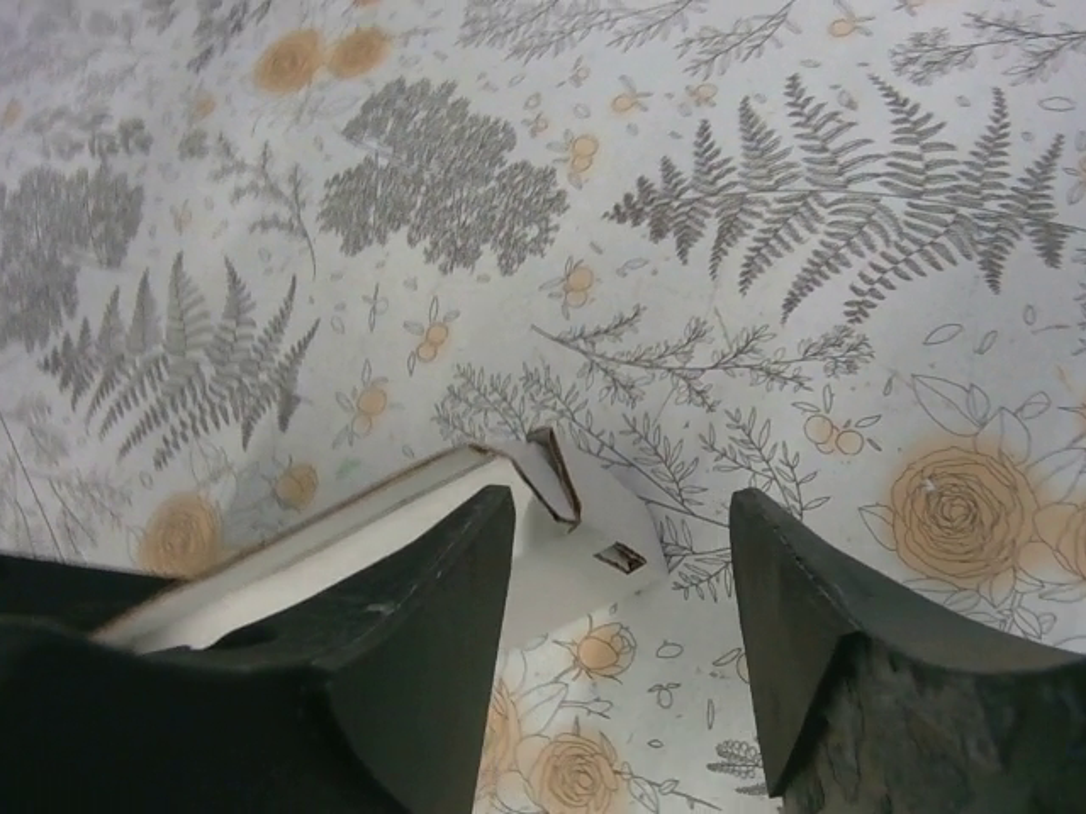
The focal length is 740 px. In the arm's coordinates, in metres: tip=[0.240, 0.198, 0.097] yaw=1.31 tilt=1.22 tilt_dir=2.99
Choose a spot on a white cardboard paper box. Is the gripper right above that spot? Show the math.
White cardboard paper box: at (584, 538)
Spot straight below the gripper: (709, 564)
Error right in the picture ≈ -0.022 m
Error up in the picture ≈ -0.001 m
Picture right, in the arm's axes = (cos(yaw), sin(yaw)) = (cos(1.31), sin(1.31)) = (0.258, 0.966)
Picture up, in the arm's axes = (-sin(yaw), cos(yaw)) = (-0.966, 0.258)
Move = error right × picture right + error up × picture up = -0.022 × (0.258, 0.966) + (-0.001) × (-0.966, 0.258) = (-0.005, -0.022) m
New position = tip + move = (0.240, 0.198) + (-0.005, -0.022) = (0.235, 0.176) m
Distance to move = √((-0.005)² + (-0.022)²) = 0.023 m
Lined up (within 0.02 m)? 0.023 ≥ 0.02, so no
